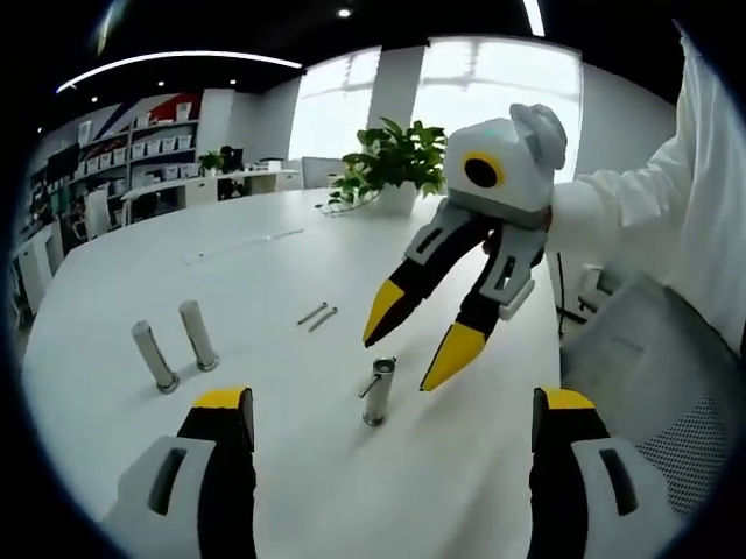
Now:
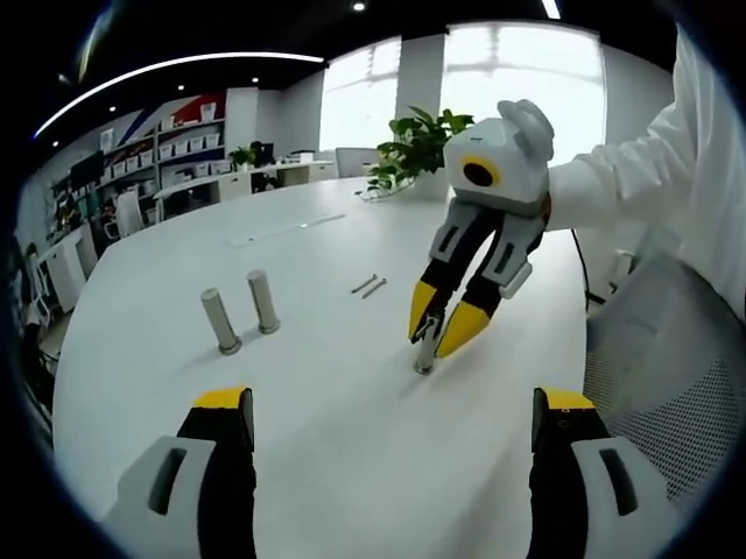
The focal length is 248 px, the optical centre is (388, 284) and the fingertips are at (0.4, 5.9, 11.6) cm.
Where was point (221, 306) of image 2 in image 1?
[153, 341]
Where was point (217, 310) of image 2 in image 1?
[149, 345]
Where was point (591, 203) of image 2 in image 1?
[595, 227]
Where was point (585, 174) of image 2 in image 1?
[589, 196]
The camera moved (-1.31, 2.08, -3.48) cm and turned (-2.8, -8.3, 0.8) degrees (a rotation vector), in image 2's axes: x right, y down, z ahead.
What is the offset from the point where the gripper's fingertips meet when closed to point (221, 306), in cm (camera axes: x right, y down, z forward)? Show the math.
In image 1: (153, 341)
Lens distortion: too large to triangulate
Depth by eye ≈ 18.8 cm
Right of the camera ≈ -15.2 cm
Down from the camera ≈ 2.1 cm
From the fingertips = (right, down, depth) − fingertips = (-15.2, 2.1, 18.8) − (0.4, 5.9, 11.6) = (-15.6, -3.8, 7.2) cm
Is that point where the fingertips would close? no
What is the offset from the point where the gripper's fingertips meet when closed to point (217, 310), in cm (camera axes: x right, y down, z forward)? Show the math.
In image 1: (149, 345)
Lens distortion: too large to triangulate
Depth by eye ≈ 18.2 cm
Right of the camera ≈ -15.3 cm
Down from the camera ≈ 2.4 cm
From the fingertips = (right, down, depth) − fingertips = (-15.3, 2.4, 18.2) − (0.4, 5.9, 11.6) = (-15.7, -3.5, 6.6) cm
Is that point where the fingertips would close? no
